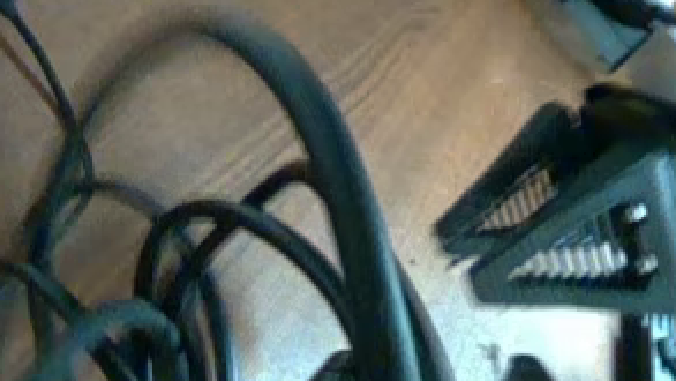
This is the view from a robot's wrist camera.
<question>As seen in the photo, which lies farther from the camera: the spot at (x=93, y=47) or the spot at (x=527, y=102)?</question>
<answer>spot at (x=527, y=102)</answer>
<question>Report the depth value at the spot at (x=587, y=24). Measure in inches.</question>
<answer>10</answer>
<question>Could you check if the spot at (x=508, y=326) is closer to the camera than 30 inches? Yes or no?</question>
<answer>Yes</answer>
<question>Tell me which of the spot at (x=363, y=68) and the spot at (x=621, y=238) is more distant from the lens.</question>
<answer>spot at (x=363, y=68)</answer>
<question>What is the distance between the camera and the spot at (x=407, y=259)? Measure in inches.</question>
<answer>17</answer>
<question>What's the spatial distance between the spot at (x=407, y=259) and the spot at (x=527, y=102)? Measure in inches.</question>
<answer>13</answer>
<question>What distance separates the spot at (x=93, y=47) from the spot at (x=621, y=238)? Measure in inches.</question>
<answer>9</answer>
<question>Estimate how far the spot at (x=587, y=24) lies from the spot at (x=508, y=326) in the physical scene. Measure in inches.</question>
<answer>11</answer>
